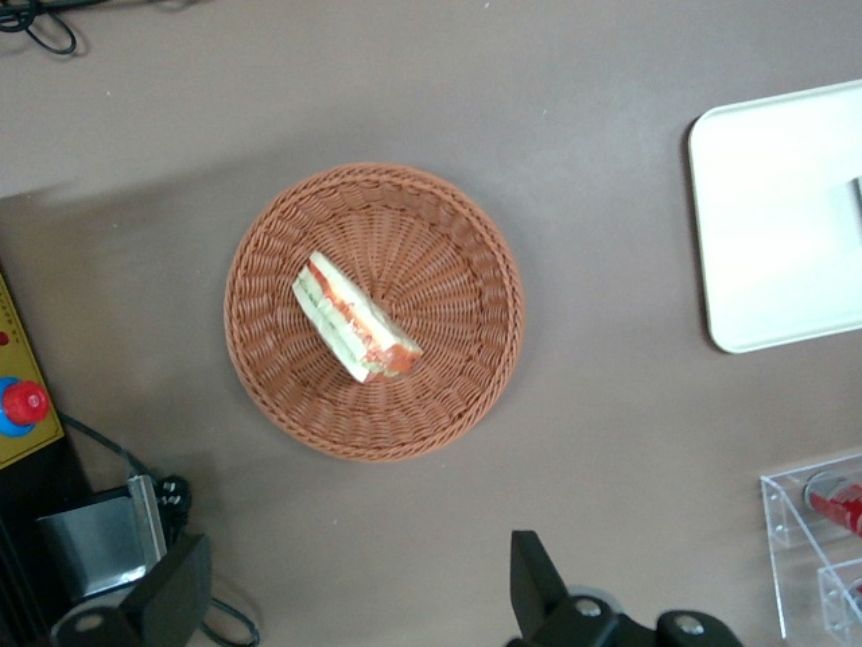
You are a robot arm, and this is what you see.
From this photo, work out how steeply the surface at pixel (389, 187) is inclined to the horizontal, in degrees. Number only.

63

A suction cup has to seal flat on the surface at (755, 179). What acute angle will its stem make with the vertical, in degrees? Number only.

1

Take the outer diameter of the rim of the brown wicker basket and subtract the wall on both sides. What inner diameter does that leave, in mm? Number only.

274

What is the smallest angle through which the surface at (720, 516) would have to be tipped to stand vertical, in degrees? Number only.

90

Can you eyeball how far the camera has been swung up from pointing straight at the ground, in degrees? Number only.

7

